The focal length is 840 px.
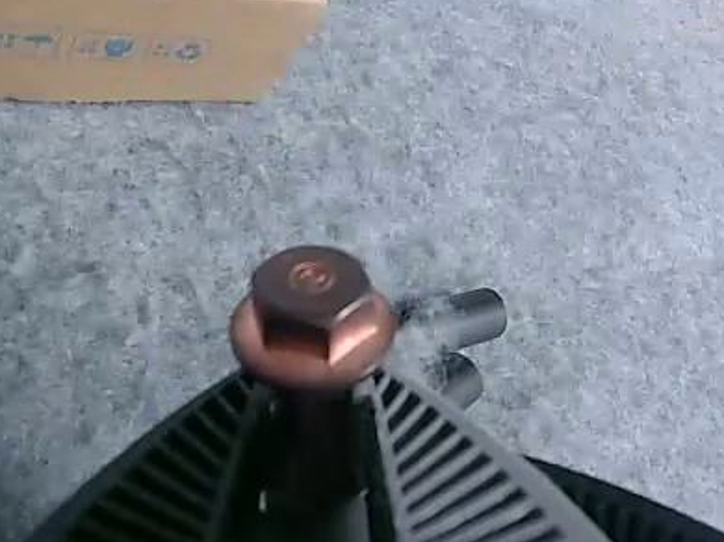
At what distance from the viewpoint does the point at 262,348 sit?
111mm

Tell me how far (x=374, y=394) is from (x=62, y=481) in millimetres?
116

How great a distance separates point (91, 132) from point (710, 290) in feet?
0.89

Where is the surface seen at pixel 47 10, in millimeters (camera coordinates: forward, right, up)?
(213, -81, 67)

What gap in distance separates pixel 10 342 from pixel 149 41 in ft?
0.31

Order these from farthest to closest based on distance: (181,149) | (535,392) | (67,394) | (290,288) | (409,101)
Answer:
(409,101)
(535,392)
(181,149)
(67,394)
(290,288)

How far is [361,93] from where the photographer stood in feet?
1.05

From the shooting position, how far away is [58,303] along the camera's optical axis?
218mm

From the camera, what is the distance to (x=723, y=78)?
1.610 ft

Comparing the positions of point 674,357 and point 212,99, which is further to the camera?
point 674,357

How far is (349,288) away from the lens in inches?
4.21

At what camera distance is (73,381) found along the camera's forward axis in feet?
0.69

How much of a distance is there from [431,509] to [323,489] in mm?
30

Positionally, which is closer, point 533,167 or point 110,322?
point 110,322

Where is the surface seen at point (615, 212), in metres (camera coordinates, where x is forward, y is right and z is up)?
(0.367, 0.110, 0.026)

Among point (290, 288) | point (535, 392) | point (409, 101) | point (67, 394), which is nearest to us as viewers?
point (290, 288)

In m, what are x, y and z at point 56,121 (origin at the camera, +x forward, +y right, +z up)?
(0.245, -0.090, 0.044)

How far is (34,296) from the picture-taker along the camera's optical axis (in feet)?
0.71

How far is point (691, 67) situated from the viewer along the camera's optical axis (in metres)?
0.48

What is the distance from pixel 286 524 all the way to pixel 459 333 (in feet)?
0.51

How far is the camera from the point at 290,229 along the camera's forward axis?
0.27 metres

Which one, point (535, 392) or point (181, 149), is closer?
point (181, 149)

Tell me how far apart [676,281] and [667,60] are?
16.1cm
